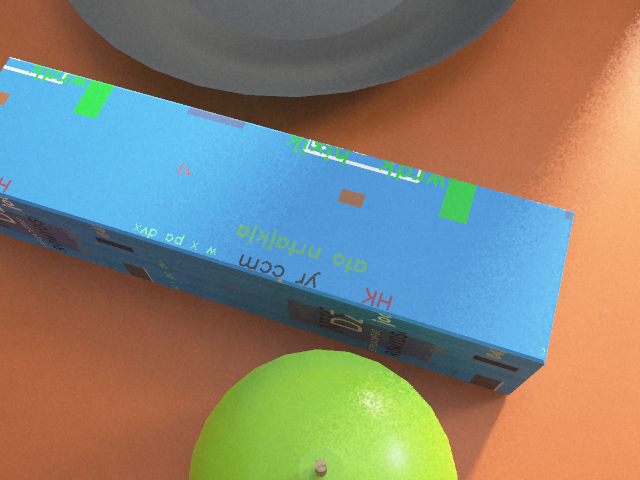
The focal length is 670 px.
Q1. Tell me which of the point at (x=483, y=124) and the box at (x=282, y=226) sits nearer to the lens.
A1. The box at (x=282, y=226).

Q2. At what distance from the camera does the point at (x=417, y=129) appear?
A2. ~25.2 cm.

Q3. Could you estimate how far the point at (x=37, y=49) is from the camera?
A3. ~27.1 cm.

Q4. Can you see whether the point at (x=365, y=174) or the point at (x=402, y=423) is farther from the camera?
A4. The point at (x=365, y=174).

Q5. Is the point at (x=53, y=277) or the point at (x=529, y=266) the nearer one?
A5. The point at (x=529, y=266).

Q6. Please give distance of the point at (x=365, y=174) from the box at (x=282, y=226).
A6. ~3.0 cm.

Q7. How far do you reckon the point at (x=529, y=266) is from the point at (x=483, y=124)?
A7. ~8.5 cm.

